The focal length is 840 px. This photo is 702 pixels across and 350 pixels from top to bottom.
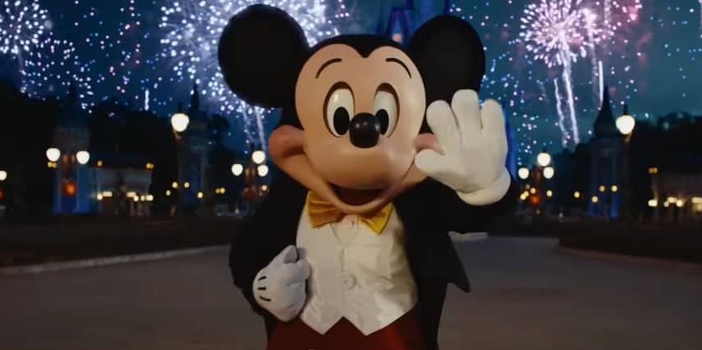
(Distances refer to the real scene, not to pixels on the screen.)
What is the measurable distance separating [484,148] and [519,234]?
118 feet

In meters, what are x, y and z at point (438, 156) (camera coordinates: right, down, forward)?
(0.34, -0.07, 3.23)

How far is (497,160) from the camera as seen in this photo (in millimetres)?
3217

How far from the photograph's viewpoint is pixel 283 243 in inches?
146

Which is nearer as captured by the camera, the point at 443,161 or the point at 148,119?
the point at 443,161

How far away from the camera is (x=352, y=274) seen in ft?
11.4

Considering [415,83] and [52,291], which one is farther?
[52,291]

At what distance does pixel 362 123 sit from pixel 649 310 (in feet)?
28.5

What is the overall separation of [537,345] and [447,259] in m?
4.89

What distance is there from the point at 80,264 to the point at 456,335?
11.2m

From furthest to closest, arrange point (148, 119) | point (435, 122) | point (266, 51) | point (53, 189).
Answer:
point (148, 119)
point (53, 189)
point (266, 51)
point (435, 122)

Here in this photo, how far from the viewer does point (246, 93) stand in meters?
3.92

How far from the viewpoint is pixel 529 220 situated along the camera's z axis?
41842mm

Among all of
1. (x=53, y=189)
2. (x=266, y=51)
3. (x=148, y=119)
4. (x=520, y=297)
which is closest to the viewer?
(x=266, y=51)

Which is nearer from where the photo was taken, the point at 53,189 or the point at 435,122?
the point at 435,122

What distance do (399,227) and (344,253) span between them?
267 millimetres

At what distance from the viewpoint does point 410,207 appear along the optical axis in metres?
3.58

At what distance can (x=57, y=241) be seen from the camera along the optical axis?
24221 millimetres

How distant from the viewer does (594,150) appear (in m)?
69.2

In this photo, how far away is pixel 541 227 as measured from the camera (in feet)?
137

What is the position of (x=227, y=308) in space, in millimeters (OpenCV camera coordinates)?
(-1579, 1717, 10769)

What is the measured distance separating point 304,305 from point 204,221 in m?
30.9

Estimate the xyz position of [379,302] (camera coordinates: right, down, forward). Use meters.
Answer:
(0.12, 0.53, 3.44)
